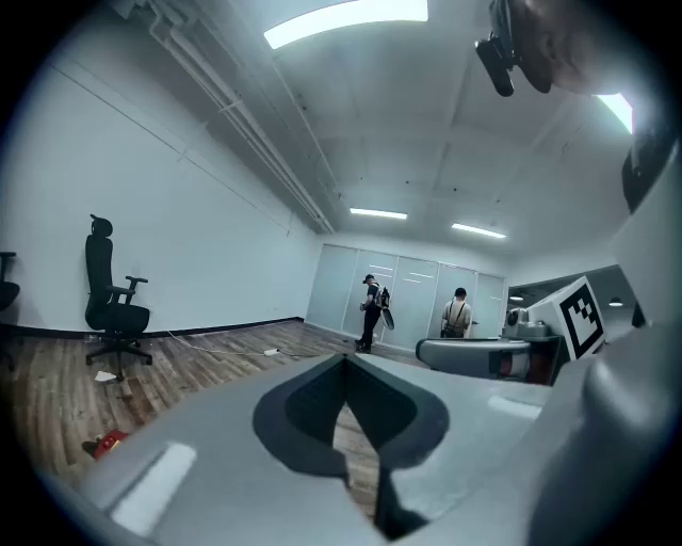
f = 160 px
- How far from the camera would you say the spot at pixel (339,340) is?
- 3.49 m
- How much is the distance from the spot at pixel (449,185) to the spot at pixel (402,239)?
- 1.76 m
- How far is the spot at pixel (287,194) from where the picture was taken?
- 3.09 m
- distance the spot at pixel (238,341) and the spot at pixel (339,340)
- 2.12 m
